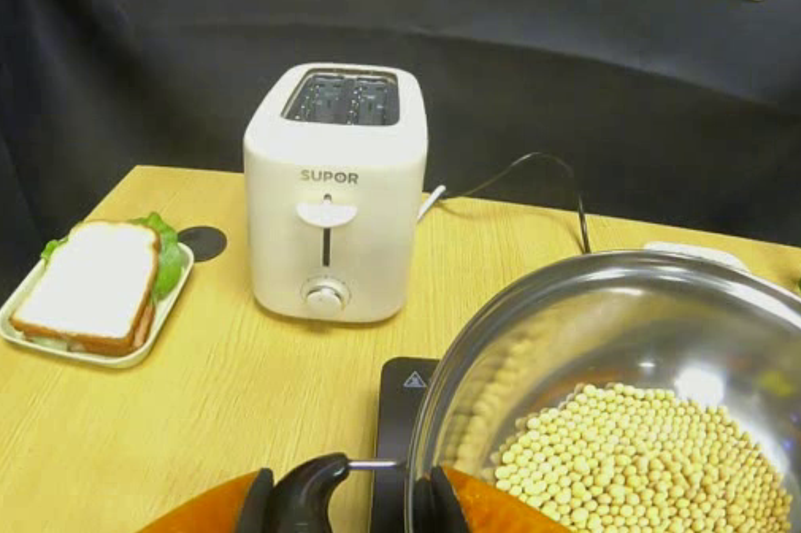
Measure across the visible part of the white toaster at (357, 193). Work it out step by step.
Physical span ≈ 11.2 cm
Edges: (246, 193), (427, 193)
Span in the image = 427 - 246 = 181 px
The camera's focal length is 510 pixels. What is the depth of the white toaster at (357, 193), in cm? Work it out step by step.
Depth = focal length × physical span / span in the image = 510 × 11.2 / 181 = 31.6 cm
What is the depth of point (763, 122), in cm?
54.7
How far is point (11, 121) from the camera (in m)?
0.522
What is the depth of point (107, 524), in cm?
21.3
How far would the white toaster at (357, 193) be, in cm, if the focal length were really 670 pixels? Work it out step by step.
Depth = focal length × physical span / span in the image = 670 × 11.2 / 181 = 41.5 cm
